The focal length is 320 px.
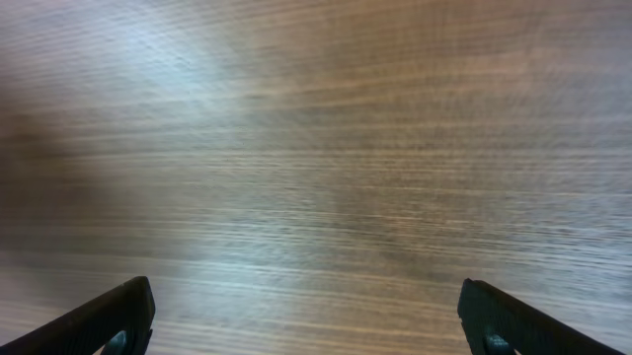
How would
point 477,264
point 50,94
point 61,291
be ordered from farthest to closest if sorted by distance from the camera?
point 61,291 → point 50,94 → point 477,264

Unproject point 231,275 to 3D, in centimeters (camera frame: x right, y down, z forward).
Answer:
(-4.6, 5.6, 18.1)

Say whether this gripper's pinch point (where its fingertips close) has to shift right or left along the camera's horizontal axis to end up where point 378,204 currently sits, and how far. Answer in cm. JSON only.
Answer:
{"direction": "right", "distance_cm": 3.0}

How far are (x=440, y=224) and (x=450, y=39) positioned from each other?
0.253 feet

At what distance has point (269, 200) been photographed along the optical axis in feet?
0.527

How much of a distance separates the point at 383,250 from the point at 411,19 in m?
0.102

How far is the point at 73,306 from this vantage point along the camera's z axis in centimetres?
22.3

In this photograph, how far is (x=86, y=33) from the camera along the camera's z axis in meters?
0.156

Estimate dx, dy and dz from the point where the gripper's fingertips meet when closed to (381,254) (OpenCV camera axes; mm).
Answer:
(33, 3, 60)

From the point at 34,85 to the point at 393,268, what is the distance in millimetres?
214

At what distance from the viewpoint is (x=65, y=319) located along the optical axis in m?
0.066

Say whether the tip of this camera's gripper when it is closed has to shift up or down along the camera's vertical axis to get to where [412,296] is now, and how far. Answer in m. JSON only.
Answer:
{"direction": "down", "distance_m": 0.025}

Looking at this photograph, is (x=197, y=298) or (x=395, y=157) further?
(x=197, y=298)

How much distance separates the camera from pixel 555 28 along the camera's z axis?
11.2cm

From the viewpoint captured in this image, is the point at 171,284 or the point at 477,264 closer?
the point at 477,264

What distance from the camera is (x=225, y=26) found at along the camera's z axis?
139 mm

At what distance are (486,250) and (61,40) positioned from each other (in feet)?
0.753

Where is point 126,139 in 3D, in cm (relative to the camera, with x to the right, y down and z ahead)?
(-9.9, -2.0, 17.0)

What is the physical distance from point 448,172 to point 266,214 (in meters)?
0.089

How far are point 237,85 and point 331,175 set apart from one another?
0.195 feet

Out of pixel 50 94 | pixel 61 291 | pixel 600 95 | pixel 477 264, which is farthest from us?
pixel 61 291

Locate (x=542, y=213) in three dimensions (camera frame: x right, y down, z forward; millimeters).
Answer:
(95, 15, 132)

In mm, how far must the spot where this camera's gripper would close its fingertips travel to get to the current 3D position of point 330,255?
68

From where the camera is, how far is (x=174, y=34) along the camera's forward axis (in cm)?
14.6

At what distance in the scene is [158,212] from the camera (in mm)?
179

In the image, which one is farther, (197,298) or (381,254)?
(197,298)

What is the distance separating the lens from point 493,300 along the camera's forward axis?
0.080 metres
